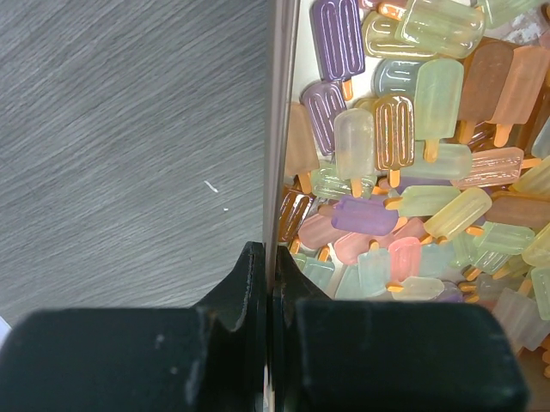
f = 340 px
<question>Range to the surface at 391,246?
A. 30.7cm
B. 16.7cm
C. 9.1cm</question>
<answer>B</answer>
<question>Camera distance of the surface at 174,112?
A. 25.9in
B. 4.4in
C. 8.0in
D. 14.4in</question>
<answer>C</answer>
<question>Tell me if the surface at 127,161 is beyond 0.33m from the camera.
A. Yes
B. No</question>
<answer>B</answer>
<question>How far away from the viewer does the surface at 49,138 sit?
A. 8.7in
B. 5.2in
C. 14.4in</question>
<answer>A</answer>
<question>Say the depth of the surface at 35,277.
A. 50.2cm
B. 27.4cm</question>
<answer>B</answer>
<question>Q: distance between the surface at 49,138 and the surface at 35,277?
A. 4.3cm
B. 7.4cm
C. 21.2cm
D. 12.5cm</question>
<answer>D</answer>
